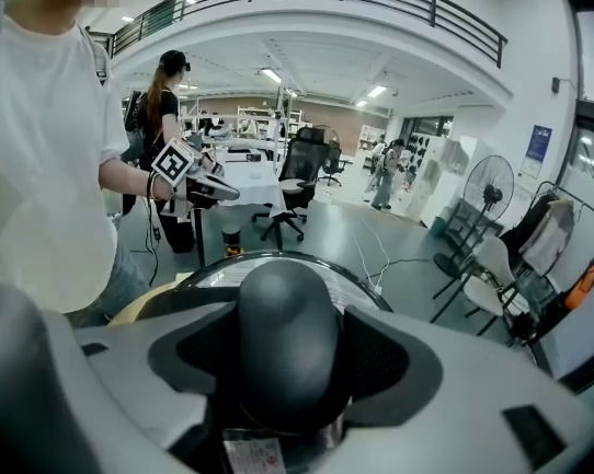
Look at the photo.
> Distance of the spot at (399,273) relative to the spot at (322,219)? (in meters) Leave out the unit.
1.150
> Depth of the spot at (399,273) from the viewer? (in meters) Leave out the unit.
1.579
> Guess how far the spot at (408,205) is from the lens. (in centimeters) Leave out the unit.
333.5
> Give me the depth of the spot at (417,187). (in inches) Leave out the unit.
120.4
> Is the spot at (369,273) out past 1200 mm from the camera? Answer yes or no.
Yes
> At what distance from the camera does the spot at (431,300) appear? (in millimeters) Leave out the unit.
1322
